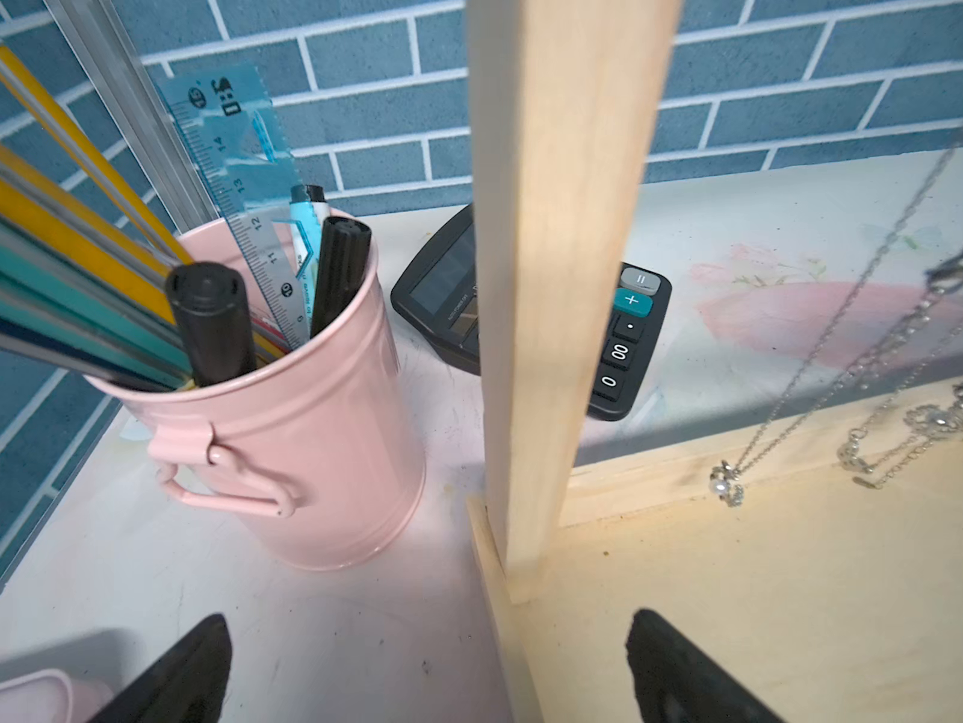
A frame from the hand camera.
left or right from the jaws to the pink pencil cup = Left.
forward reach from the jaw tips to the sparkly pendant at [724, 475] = 2.8 inches.
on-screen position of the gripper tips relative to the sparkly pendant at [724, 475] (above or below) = Below.
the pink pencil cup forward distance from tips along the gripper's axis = 1.6 inches.
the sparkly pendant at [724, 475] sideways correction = Right by 4.8 inches.
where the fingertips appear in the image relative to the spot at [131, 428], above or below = Below.
